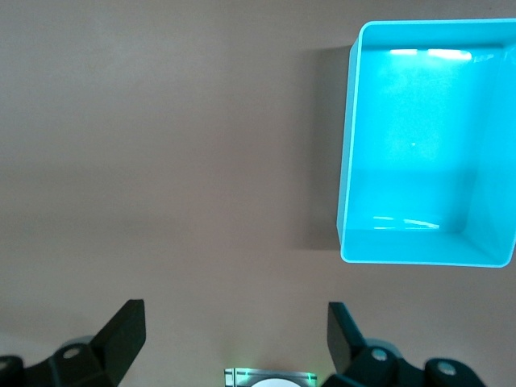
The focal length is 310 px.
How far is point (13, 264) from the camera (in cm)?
62.7
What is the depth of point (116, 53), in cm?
49.4
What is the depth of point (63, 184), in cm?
56.6
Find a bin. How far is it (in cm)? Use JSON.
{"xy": [427, 194], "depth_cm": 52.1}
